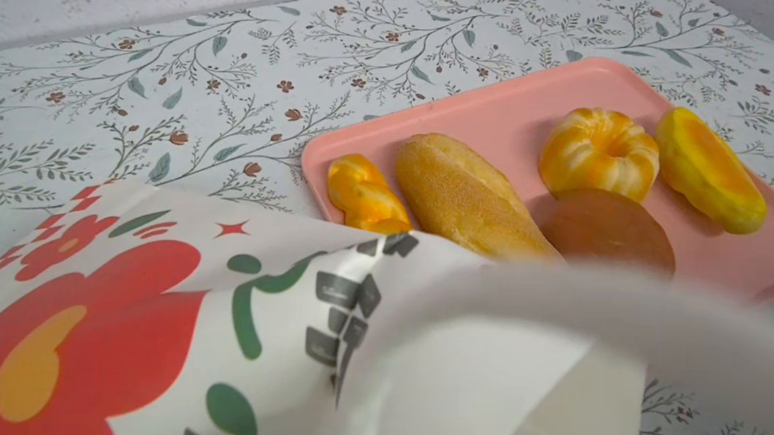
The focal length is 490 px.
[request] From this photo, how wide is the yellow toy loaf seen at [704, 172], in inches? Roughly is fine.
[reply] About 2 inches.
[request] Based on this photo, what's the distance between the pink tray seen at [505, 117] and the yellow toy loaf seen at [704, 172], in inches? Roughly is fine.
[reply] About 7 inches.
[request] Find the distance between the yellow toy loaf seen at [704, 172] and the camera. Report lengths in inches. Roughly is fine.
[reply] About 16 inches.
